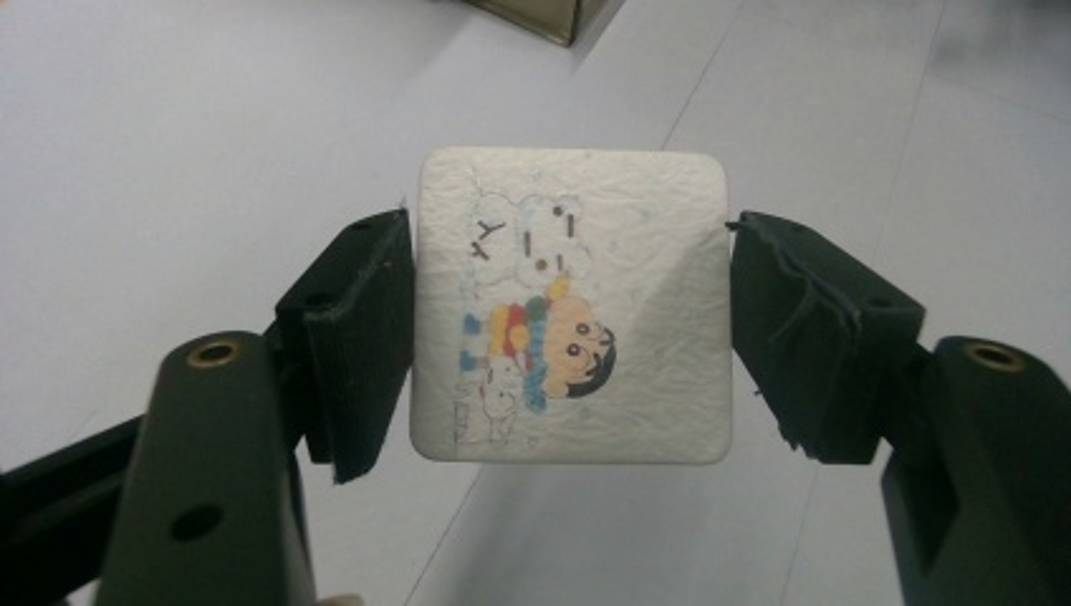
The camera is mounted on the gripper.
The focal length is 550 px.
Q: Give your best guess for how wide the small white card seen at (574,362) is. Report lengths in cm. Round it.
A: Probably around 5 cm.
